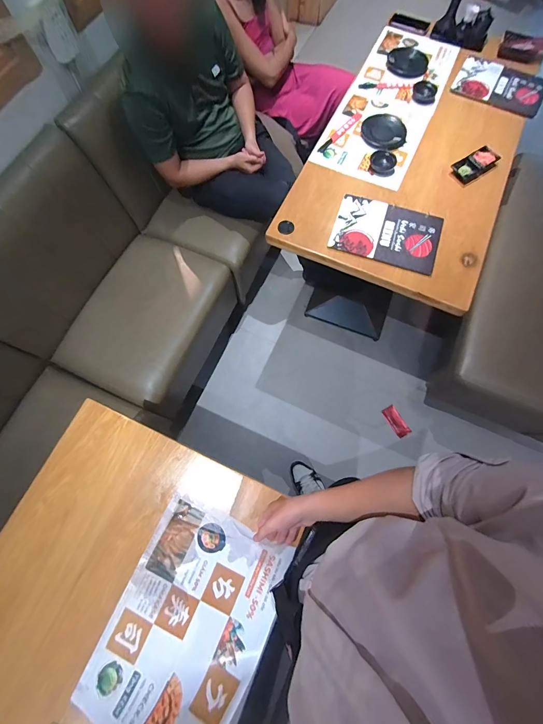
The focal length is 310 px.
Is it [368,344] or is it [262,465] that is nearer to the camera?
[262,465]

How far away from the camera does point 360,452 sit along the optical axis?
1.33 m

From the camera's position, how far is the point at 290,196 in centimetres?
90.7

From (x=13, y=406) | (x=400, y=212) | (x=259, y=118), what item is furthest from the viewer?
(x=259, y=118)

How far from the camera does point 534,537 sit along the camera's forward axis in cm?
23.0

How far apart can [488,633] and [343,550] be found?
22.4cm

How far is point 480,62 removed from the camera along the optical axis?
1.02 m

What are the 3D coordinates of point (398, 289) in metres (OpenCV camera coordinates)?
(0.344, -0.195, 0.837)

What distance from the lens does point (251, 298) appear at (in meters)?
1.56

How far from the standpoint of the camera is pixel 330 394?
4.706 feet

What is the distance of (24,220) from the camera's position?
0.88m

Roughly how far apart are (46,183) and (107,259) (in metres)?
0.28

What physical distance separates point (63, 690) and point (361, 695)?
65.0 cm

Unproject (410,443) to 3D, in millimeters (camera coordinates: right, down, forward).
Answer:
(603, 353, 1347)

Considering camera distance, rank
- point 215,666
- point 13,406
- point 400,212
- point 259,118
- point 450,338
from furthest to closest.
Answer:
point 450,338 > point 259,118 > point 13,406 > point 400,212 > point 215,666

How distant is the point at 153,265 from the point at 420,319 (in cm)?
116.2

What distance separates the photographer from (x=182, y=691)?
56.2cm

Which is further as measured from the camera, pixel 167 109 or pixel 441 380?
pixel 441 380

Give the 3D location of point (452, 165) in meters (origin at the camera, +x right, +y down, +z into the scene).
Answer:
(0.528, -0.573, 0.906)

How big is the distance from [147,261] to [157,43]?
599 millimetres

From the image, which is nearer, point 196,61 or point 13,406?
point 196,61

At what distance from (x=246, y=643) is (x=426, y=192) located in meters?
1.18

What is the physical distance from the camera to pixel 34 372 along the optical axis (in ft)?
3.45
